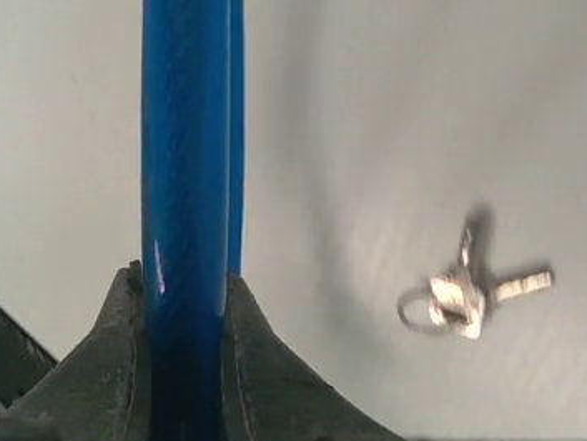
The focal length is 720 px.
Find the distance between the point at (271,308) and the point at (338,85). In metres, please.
0.10
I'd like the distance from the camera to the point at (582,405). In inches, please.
10
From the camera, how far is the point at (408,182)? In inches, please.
10
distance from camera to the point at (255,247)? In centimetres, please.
31
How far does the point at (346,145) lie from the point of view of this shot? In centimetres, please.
28
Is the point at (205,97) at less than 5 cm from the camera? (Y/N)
N
